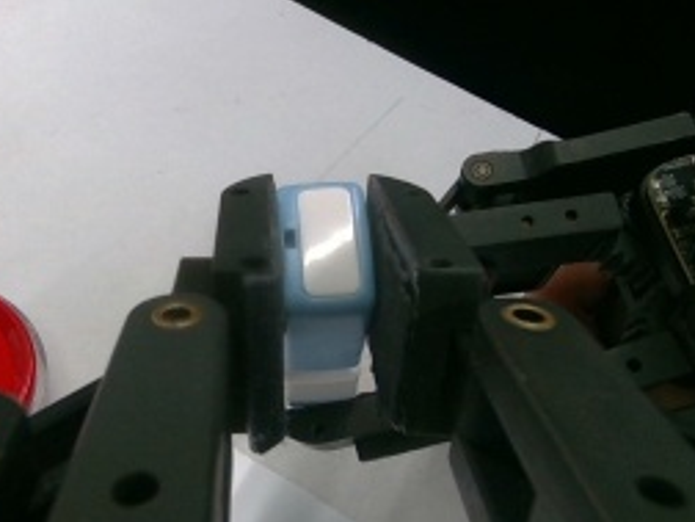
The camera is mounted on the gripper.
Looking at the spot at 500,42 and the small blue-and-white case at 326,285, the camera sits closer to the small blue-and-white case at 326,285.
Looking at the spot at 381,142 and the spot at 530,208, the camera sits closer to the spot at 530,208.
Looking at the spot at 437,42 and the spot at 431,241, the camera sits closer to the spot at 431,241.
Looking at the spot at 655,37 and the spot at 194,283, the camera sits closer to the spot at 194,283.
Measured in 3D, the distance from the spot at 194,283 to the spot at 431,241 is 1.4 inches.
